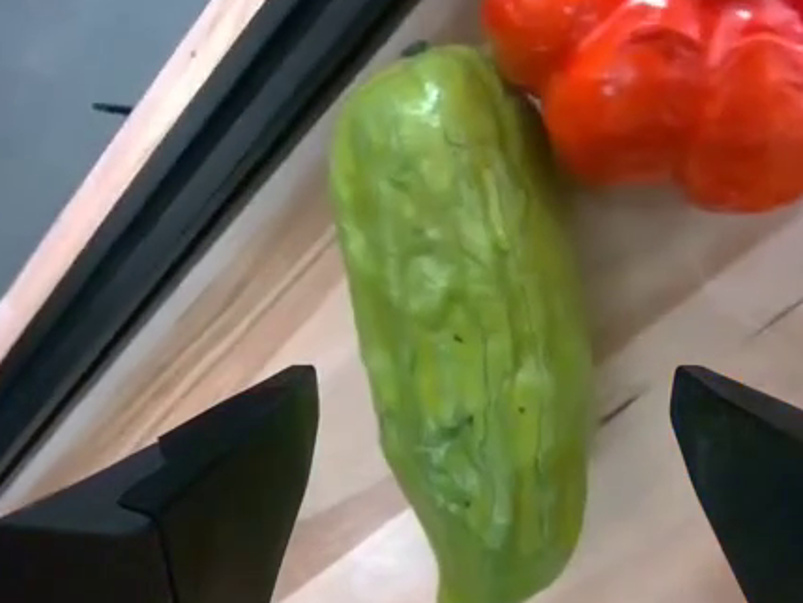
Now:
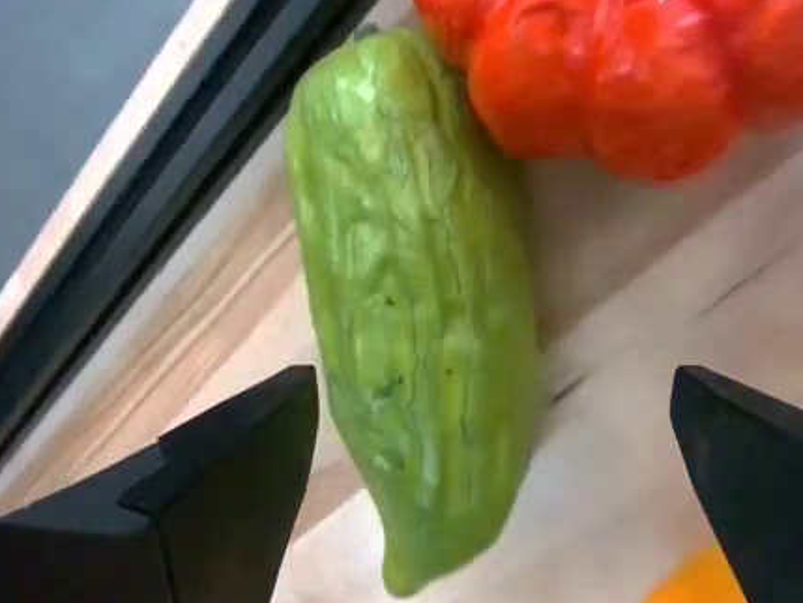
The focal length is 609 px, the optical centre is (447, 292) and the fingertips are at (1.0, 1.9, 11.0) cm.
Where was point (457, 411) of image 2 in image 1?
[530, 450]
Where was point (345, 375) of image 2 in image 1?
[404, 413]
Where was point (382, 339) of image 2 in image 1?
[450, 378]
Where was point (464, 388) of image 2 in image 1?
[538, 427]
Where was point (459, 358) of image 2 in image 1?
[532, 396]
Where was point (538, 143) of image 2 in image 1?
[626, 173]
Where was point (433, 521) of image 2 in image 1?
[501, 560]
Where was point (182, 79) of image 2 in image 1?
[201, 92]
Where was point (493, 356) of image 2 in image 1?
[565, 392]
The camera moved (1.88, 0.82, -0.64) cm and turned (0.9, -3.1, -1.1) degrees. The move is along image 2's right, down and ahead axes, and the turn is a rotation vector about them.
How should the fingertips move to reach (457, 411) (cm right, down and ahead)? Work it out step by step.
Match in image 1: (530, 450)
Lens distortion: small
Corrected for the turn = (530, 450) rotated by (-0.9, 3.1, 1.1) degrees = (561, 464)
Disparity in x = 561 - 457 = 104 px
Pixels from centre = 561 - 447 = 114 px
Depth = (focal length · move right - pixels from centre · move ahead) / disparity = (609 · 1.88 - 114 · (-0.64)) / 104 = (1144.92 - (-72.96)) / 104 = 1217.88 / 104 = 11.7 cm
Right of the camera = (x - centre x) · depth / focal length = (457 - 447) · 11.7 / 609 = 0.2 cm
Down from the camera = (y - centre y) · depth / focal length = (411 - 292) · 11.7 / 609 = 2.3 cm
From the fingertips = (right, down, depth) - fingertips = (0.2, 2.3, 11.7) - (1.0, 1.9, 11.0) = (-0.8, 0.4, 0.7) cm
Between the fingers? yes
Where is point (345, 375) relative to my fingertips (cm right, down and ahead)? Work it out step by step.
Match in image 1: (404, 413)
Lens distortion: small
Corrected for the turn = (404, 413) rotated by (-0.9, 3.1, 1.1) degrees = (435, 422)
Disparity in x = 435 - 345 = 90 px
Pixels from centre = 435 - 447 = -12 px
Depth = (focal length · move right - pixels from centre · move ahead) / disparity = (609 · 1.88 - (-12) · (-0.64)) / 90 = (1144.92 - 7.68) / 90 = 1137.24 / 90 = 12.6 cm
Right of the camera = (x - centre x) · depth / focal length = (345 - 447) · 12.6 / 609 = -2.1 cm
Down from the camera = (y - centre y) · depth / focal length = (375 - 292) · 12.6 / 609 = 1.7 cm
From the fingertips = (right, down, depth) - fingertips = (-2.1, 1.7, 12.6) - (1.0, 1.9, 11.0) = (-3.1, -0.2, 1.6) cm
Between the fingers? no
